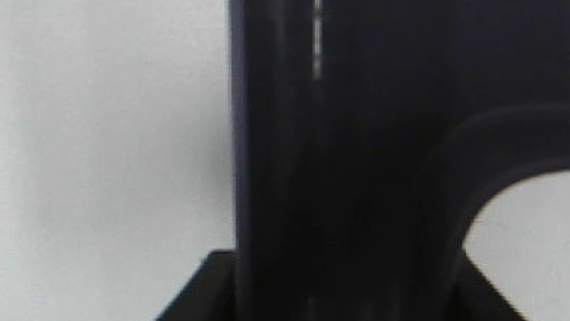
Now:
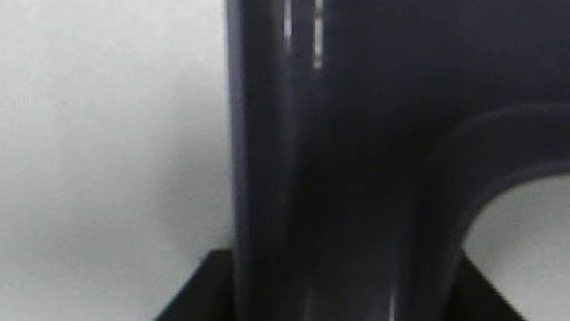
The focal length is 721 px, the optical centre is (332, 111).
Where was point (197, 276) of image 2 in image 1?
on the gripper
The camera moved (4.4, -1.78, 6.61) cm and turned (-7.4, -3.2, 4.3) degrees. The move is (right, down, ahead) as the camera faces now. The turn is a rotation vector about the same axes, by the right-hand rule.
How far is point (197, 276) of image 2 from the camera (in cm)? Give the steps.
In image 1: it moves with the camera, so can't triangulate
Depth ≈ 10.5 cm
